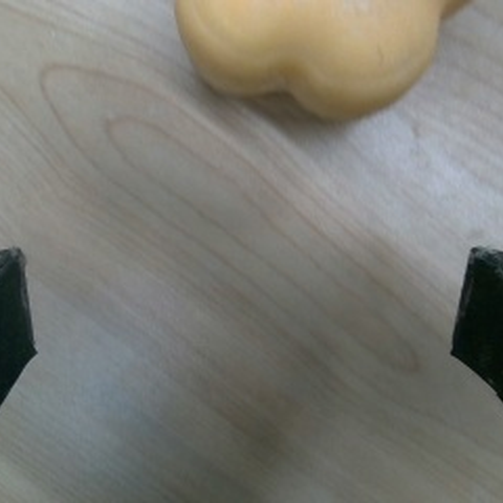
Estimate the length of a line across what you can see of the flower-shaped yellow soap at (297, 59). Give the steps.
True size ≈ 4.9 cm
Opposite edges: (193, 59), (430, 59)
Size in pixels = 430 − 193 = 237 px
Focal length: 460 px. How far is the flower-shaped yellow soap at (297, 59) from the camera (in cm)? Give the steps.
Distance from the camera = focal length × true size ÷ size in pixels = 460 × 4.9 ÷ 237 = 9.5 cm
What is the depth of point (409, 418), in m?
0.12
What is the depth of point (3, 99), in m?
0.12
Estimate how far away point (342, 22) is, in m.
0.09
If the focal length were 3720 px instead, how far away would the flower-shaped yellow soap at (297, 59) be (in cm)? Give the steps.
Distance from the camera = focal length × true size ÷ size in pixels = 3720 × 4.9 ÷ 237 = 76.9 cm
